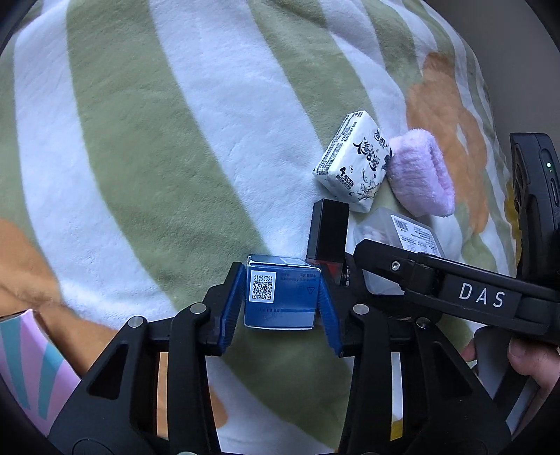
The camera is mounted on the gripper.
Does the spot at (309,148) lie beyond 30 cm of the camera? Answer yes or no.
no
I want to know how far the spot at (164,116) is from the camera. I need it in cm. Reply in plain English.
10.2 cm.
Judging from the image, how far is the spot at (309,148) from the spot at (188,290)? I need it in cm. Reply in plain English.
My estimate is 11.7 cm.
Between the spot at (139,169) and the spot at (164,116), how far is it? I need it in cm. Reply in plain English.
I'd say 3.4 cm.
Could you estimate how far the spot at (188,290) is from the camera? I need it in cm. Reply in plain English.
About 11.0 cm.
is the spot at (263,246) nearer to camera compared to the spot at (213,354)
Answer yes or no.
no
